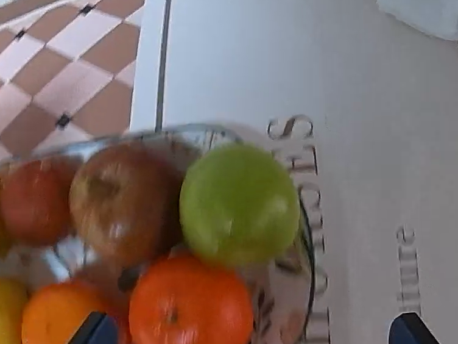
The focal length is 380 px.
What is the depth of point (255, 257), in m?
0.16
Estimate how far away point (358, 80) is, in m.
0.23
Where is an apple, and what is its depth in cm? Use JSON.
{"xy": [124, 191], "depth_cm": 16.9}
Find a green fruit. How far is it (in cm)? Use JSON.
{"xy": [239, 199], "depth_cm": 15.3}
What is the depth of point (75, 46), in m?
0.28
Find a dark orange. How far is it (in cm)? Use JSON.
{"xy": [192, 321], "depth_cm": 16.0}
